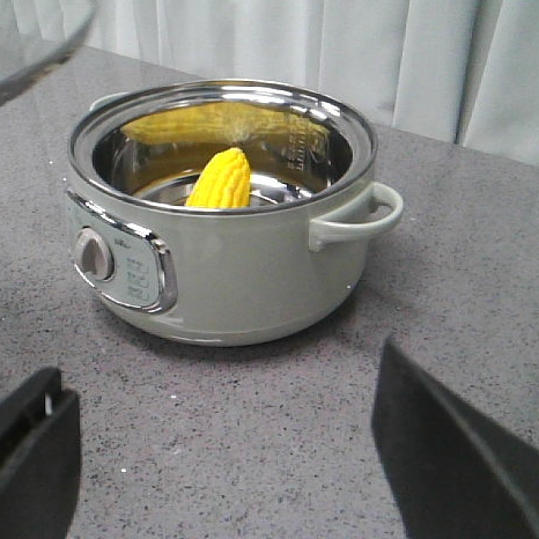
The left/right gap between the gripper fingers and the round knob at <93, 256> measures 3.5 in to the left.
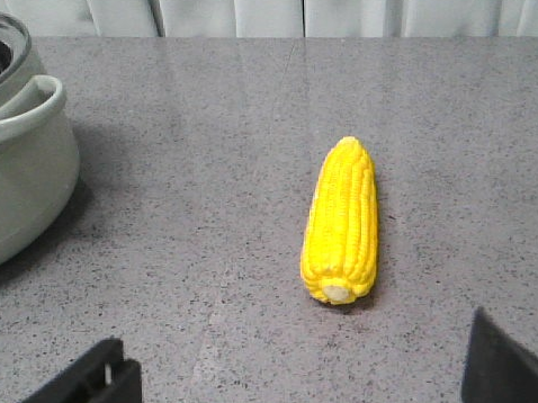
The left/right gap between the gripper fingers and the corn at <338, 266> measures 1.1 in to the right.
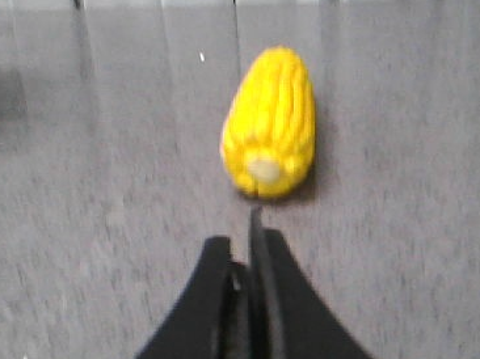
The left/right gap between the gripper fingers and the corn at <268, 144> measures 0.5 in to the right.
